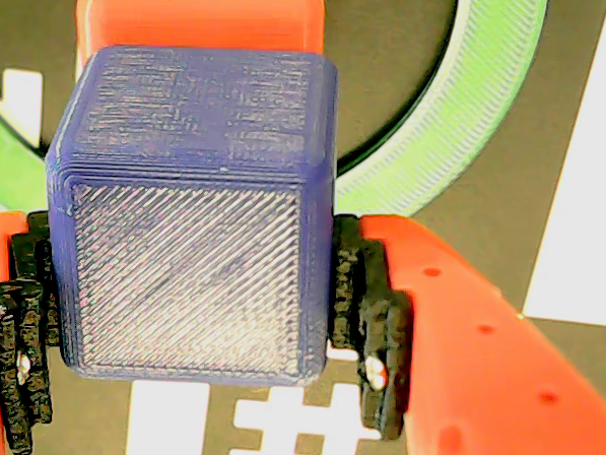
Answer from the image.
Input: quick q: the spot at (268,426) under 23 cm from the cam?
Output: Yes.
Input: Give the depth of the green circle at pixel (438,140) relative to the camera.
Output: 8.3 cm.
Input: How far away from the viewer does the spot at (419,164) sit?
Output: 8.4 cm.
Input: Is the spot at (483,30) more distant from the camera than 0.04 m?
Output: Yes.
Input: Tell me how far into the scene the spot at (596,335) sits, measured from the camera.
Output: 9.9 cm.
